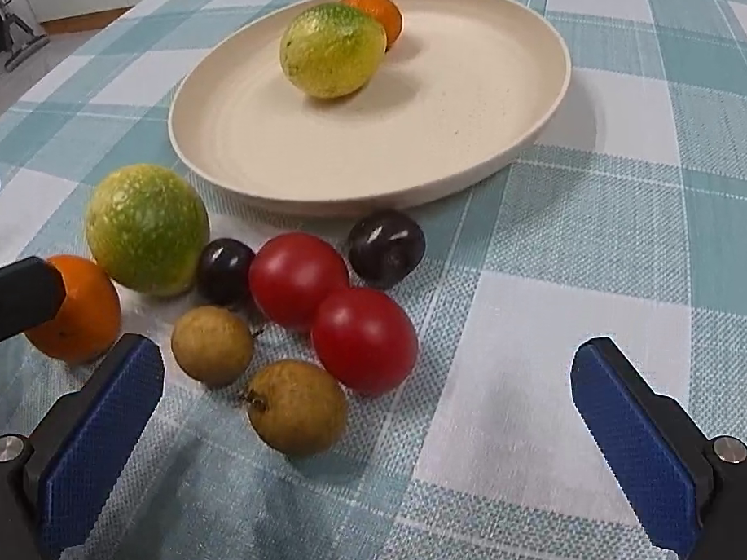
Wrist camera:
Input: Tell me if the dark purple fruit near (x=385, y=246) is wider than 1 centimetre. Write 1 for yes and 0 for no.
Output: 1
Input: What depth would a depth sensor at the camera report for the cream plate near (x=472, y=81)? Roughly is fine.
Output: Approx. 25 centimetres.
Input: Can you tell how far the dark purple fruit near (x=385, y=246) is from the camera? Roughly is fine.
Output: Approx. 16 centimetres.
